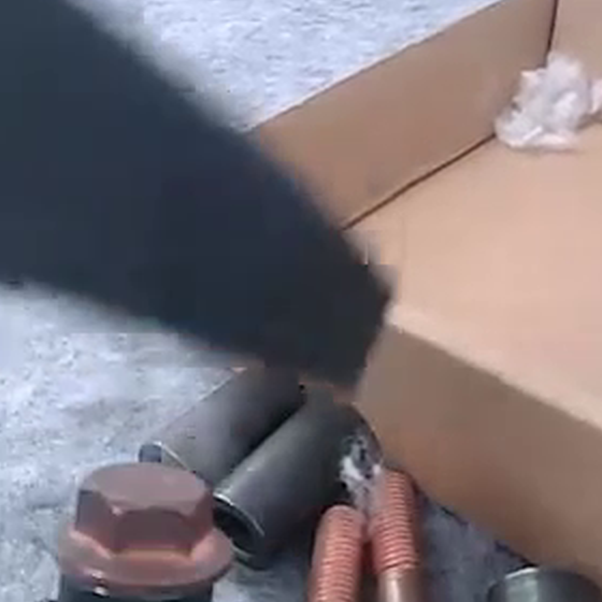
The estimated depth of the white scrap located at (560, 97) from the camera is 28 centimeters.
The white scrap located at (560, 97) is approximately 2 centimeters in width.
